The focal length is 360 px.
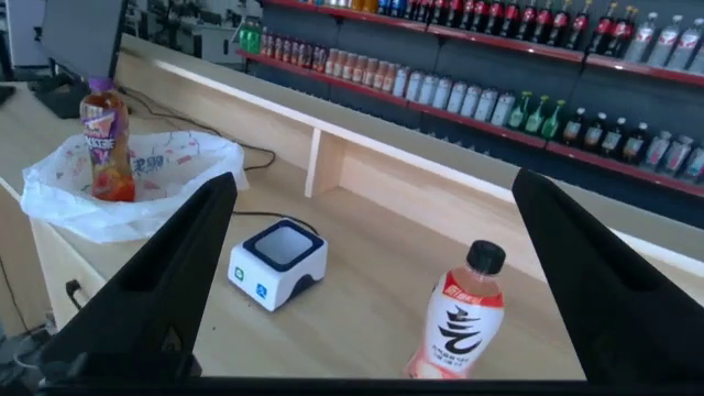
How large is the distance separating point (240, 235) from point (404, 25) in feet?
6.113

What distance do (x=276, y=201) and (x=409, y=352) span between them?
35.3cm

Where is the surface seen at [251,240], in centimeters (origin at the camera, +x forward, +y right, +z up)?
(42.8, -12.0, -5.0)

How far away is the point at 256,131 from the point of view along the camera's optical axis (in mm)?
813

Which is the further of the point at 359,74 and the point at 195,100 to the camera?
the point at 359,74

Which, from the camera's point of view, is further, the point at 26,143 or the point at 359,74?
the point at 359,74

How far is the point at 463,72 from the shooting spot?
210.3cm

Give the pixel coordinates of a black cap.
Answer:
[485, 257]

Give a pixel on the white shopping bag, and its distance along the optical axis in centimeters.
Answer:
(165, 188), 59.2 centimeters

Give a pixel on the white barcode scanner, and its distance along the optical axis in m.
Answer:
(278, 262), 0.408 m

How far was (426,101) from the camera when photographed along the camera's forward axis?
2072 millimetres

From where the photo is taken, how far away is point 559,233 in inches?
3.95

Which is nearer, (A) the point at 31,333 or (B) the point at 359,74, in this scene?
(A) the point at 31,333

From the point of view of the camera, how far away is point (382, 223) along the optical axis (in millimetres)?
625

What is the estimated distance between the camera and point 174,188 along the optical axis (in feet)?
1.952

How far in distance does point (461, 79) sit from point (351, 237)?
6.072 feet

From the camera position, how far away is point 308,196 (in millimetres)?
670

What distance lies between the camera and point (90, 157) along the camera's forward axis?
0.556 meters

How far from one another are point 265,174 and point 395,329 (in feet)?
1.398

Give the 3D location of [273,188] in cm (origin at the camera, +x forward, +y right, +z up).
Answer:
(67.3, -14.8, 1.9)
